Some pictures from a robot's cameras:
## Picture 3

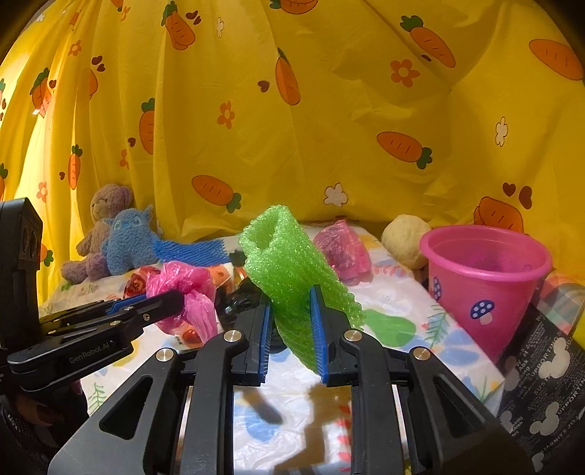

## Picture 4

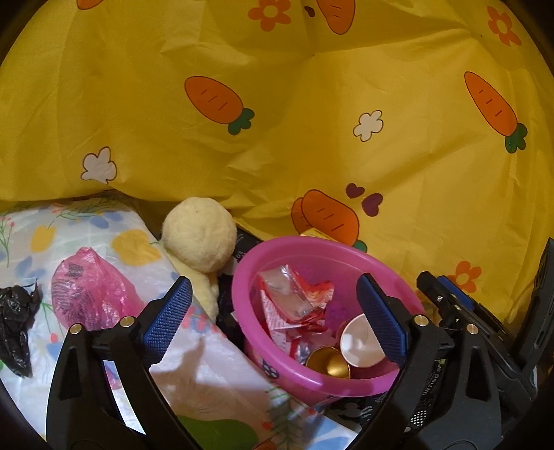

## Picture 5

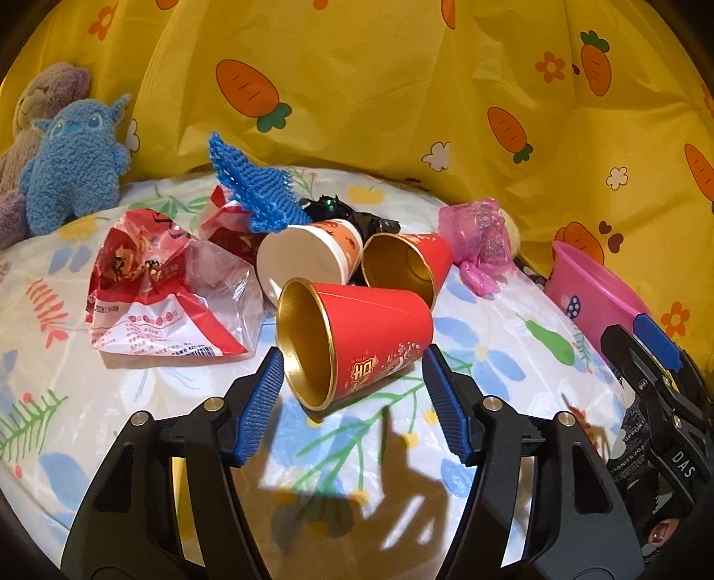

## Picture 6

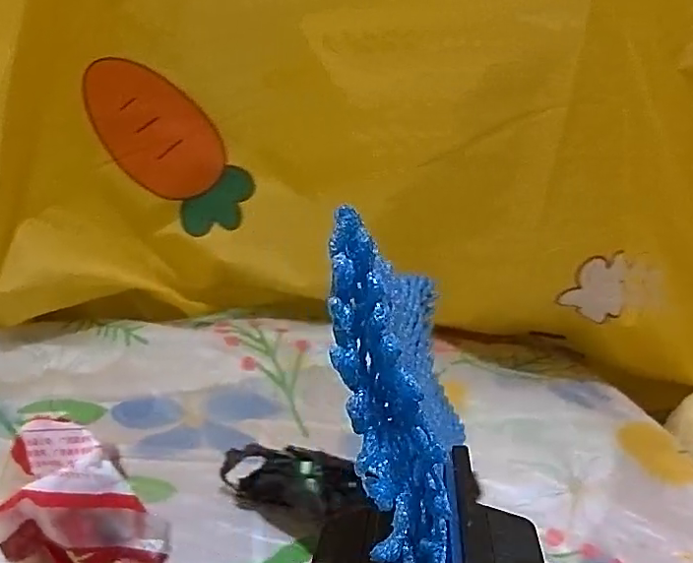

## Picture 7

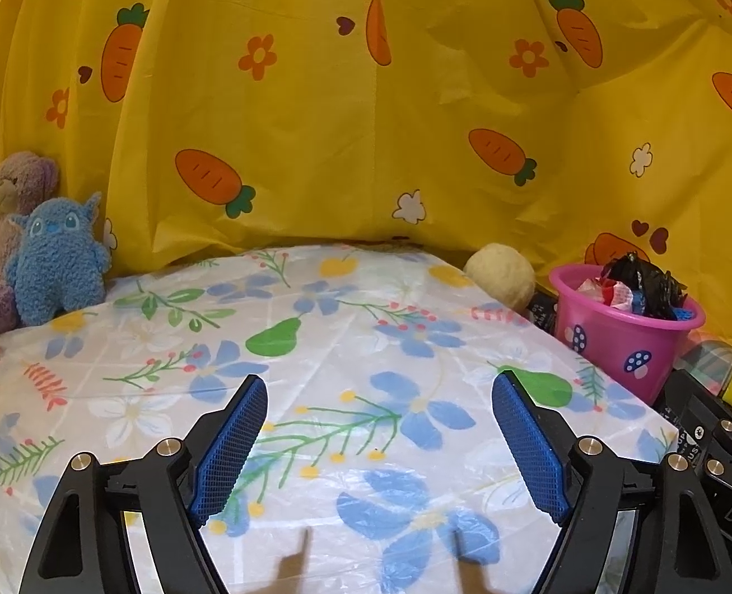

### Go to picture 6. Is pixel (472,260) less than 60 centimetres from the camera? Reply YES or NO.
YES

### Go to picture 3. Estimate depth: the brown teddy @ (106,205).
59.0 centimetres

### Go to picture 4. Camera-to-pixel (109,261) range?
21.5 centimetres

